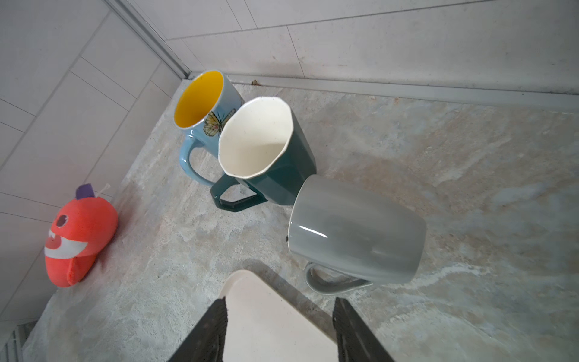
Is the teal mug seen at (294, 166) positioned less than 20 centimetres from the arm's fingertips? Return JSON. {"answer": true}
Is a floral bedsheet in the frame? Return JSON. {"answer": false}
